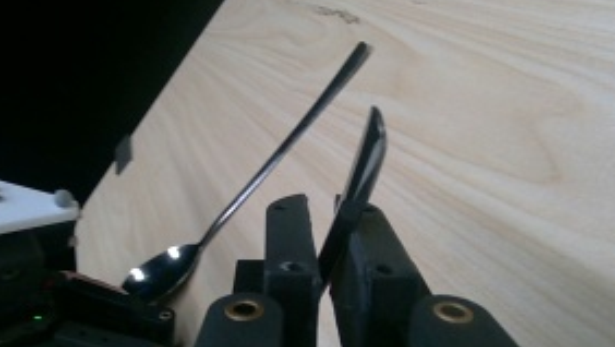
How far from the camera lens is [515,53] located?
0.171 meters

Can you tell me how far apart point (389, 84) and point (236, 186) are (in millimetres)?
99

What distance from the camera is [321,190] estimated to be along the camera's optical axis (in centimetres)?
20.7

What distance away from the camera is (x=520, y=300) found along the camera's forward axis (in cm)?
12.9

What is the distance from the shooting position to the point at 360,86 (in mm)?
223

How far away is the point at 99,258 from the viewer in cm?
34.8

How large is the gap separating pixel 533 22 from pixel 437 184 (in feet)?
0.213

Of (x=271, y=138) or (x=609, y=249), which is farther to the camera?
(x=271, y=138)

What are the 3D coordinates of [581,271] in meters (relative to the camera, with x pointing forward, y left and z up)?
(0.123, -0.069, -0.025)

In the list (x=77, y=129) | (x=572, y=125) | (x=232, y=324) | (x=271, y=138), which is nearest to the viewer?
(x=232, y=324)

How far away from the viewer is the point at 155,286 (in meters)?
0.247

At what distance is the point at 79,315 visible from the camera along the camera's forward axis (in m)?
0.206

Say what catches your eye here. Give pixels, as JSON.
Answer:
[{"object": "thin dark handle", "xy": [360, 171]}]

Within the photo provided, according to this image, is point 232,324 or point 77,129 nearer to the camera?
point 232,324

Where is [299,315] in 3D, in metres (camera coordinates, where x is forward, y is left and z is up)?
(0.077, 0.001, -0.023)

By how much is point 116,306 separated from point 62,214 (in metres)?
0.052

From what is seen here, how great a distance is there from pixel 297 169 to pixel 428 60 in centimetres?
7.4

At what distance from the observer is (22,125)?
89.4 centimetres
